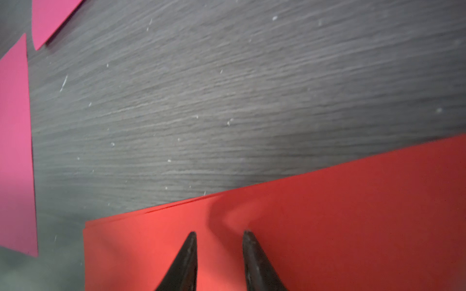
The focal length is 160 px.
Prompt: How far across, left or right, is the paper at pixel x=340, y=214 from the jaws? Measure in inches.
Response: right by 2.1

